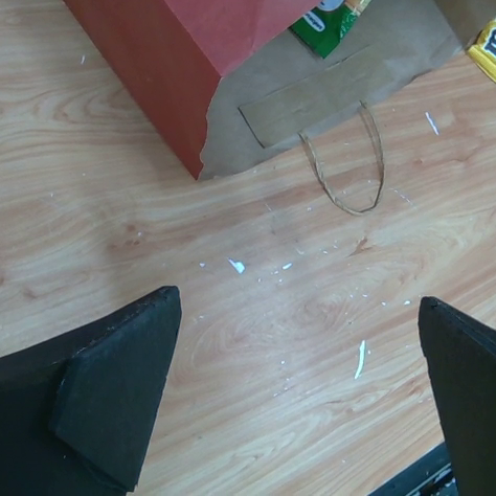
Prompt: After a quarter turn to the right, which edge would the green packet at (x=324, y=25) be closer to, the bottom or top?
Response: Bottom.

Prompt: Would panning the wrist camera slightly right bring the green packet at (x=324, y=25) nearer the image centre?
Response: Yes.

